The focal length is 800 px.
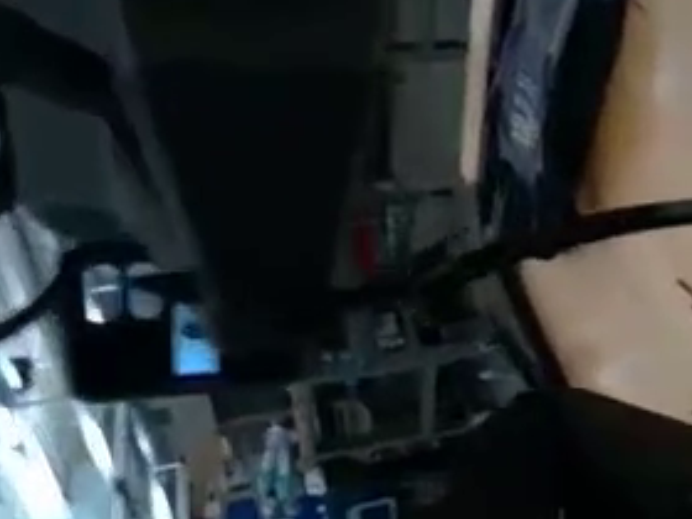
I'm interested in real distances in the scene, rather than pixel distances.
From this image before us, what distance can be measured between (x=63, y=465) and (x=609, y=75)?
493.8 cm

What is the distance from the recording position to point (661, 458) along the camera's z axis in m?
0.072

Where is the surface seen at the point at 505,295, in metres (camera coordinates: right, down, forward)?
(0.140, 0.031, 0.691)

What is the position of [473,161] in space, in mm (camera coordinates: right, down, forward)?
(121, -92, 751)

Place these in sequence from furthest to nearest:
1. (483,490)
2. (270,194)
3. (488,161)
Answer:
1. (488,161)
2. (270,194)
3. (483,490)

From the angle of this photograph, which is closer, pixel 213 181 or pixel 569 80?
pixel 213 181

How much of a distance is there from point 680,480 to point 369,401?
4.095 metres

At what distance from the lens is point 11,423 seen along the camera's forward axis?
15.631 ft

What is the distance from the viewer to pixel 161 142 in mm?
91

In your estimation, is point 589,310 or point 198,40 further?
point 589,310

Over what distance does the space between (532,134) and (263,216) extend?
1.451 ft

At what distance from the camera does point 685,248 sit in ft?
1.319

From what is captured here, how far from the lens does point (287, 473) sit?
164.00 inches

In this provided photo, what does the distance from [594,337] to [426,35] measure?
2.902 meters

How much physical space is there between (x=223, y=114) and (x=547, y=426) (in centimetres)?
5.1

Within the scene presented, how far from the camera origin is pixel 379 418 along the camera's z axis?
410.5cm

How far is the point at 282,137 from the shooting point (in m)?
0.092

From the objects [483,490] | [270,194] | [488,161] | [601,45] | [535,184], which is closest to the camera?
[483,490]

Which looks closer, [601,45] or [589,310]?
[601,45]

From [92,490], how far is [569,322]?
4.755m

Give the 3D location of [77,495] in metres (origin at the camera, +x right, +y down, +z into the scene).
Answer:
(-1.508, 1.360, 4.881)

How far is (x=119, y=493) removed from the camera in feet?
15.947

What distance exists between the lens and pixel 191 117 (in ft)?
0.296
